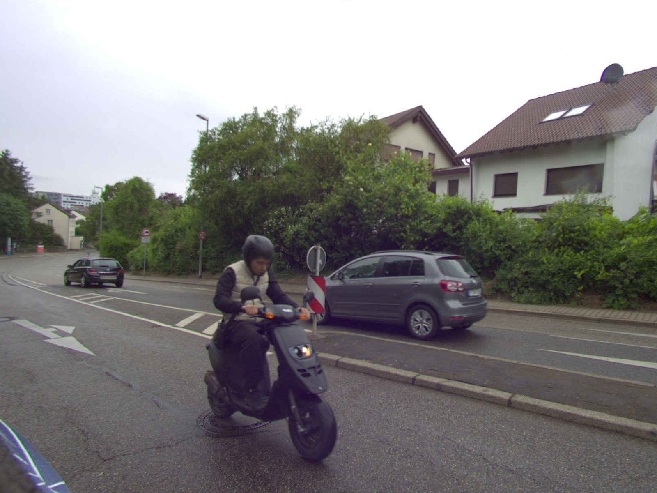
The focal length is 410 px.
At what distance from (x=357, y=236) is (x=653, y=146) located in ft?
53.2

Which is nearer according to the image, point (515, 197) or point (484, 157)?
point (515, 197)

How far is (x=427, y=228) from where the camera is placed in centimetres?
1632

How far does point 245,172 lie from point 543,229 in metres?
16.3

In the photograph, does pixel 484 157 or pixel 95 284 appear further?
pixel 484 157

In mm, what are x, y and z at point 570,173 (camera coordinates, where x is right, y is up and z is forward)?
(12474, 3642, 20529)

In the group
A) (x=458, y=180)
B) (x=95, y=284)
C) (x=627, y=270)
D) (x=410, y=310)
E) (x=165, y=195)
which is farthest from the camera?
(x=165, y=195)

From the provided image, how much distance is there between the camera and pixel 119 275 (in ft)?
63.4

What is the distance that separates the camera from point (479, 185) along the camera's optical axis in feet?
83.1

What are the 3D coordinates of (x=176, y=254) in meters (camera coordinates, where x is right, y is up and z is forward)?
(-10.53, -0.54, 29.05)

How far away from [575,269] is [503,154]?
1368 centimetres

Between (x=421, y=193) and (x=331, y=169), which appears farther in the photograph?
(x=331, y=169)

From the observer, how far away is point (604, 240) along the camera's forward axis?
1219cm

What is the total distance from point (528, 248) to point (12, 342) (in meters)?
14.2

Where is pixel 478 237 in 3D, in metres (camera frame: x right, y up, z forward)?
(5.38, 0.31, 14.40)

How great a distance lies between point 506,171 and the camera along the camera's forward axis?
23566mm

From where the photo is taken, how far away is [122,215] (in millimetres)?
48296

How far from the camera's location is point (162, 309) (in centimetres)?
1159

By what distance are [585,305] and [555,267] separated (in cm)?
133

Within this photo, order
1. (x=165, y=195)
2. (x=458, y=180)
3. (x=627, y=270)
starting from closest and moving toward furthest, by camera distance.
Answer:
(x=627, y=270) → (x=458, y=180) → (x=165, y=195)

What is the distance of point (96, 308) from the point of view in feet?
39.5

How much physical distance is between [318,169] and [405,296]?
49.7 ft

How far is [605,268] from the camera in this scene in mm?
11399
